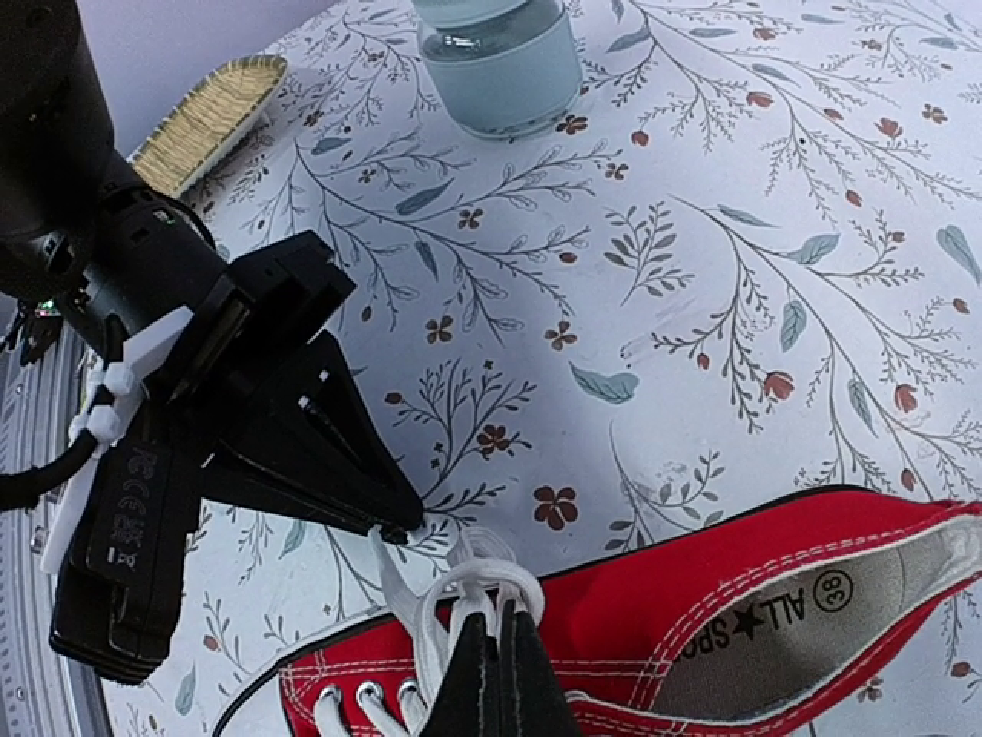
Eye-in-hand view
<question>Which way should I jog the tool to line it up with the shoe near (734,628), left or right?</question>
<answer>right</answer>
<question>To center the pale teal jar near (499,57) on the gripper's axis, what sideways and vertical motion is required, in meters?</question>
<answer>0.002 meters right, 0.125 meters up</answer>
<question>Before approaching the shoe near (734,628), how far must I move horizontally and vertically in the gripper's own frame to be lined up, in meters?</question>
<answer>0.070 meters right, 0.038 meters down</answer>
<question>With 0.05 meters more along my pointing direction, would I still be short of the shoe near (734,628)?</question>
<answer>no</answer>
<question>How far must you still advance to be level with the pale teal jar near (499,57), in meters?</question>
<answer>0.194 meters</answer>
